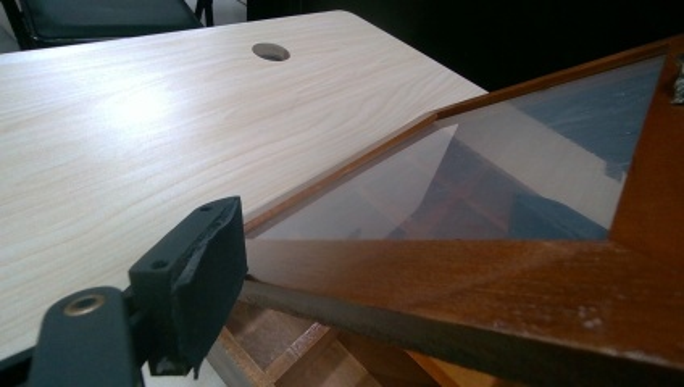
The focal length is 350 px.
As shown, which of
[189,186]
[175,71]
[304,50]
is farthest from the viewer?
[304,50]

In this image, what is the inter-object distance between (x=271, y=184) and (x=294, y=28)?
33.9 cm

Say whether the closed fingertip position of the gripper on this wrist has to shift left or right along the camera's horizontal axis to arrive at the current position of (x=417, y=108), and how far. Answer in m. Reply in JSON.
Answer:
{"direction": "right", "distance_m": 0.087}

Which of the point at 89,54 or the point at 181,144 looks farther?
the point at 89,54

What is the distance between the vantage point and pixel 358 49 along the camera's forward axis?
54.0cm

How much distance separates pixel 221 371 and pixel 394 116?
0.33 m

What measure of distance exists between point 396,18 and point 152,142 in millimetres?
834

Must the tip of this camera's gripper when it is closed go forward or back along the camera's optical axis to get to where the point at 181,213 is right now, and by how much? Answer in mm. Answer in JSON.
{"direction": "forward", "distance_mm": 144}

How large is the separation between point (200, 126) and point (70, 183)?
0.377 ft

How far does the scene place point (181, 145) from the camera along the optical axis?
0.31m

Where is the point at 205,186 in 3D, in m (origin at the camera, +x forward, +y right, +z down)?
(0.281, -0.110, -0.006)

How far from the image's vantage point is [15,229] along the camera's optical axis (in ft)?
0.72

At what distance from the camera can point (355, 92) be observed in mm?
444

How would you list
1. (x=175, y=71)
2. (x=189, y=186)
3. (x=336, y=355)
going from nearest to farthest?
(x=336, y=355)
(x=189, y=186)
(x=175, y=71)

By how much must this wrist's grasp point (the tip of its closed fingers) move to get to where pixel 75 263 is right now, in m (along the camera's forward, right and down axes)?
(0.101, -0.175, 0.036)

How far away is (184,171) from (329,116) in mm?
170

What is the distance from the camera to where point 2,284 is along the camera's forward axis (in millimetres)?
197

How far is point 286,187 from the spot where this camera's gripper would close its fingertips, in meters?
0.20

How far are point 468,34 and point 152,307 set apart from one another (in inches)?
36.97

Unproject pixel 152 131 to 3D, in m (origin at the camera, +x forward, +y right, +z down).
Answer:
(0.309, -0.169, -0.055)

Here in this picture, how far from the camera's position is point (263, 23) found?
0.52m

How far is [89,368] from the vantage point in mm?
52

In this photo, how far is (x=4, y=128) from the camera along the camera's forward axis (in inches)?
10.70

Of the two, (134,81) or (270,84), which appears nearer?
(134,81)

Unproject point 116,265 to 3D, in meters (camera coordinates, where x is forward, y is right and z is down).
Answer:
(0.220, -0.143, 0.045)

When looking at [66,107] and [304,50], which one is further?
[304,50]

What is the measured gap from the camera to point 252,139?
1.096 ft
